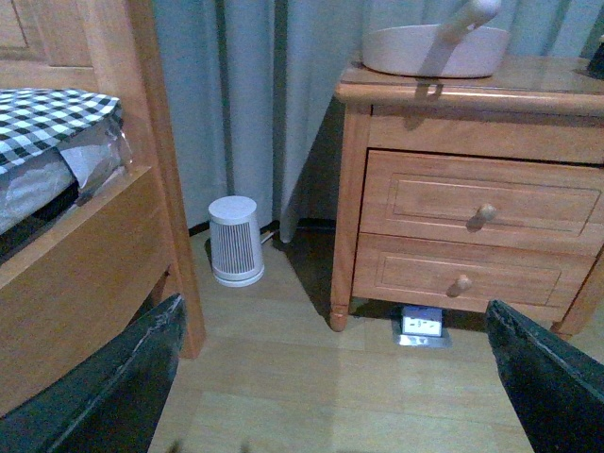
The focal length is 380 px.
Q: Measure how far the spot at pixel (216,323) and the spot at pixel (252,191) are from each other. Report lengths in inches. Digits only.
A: 13
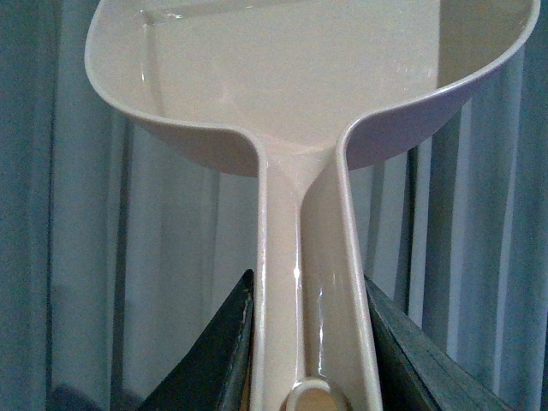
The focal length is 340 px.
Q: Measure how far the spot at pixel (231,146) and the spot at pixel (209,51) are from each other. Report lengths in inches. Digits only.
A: 5
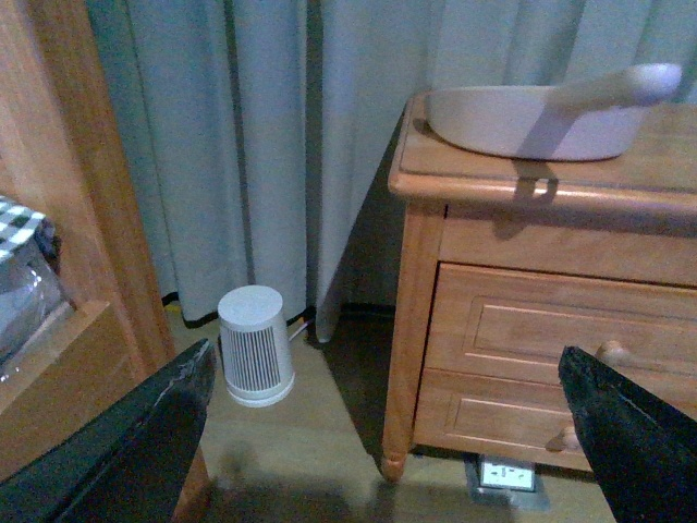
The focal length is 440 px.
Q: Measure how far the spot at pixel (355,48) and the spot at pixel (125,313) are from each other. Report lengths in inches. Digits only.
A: 19
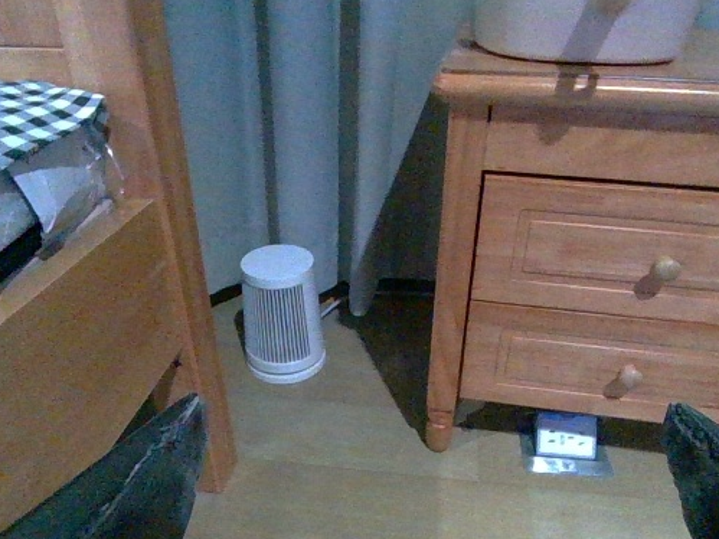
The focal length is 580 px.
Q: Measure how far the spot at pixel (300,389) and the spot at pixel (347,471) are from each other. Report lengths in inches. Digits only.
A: 7
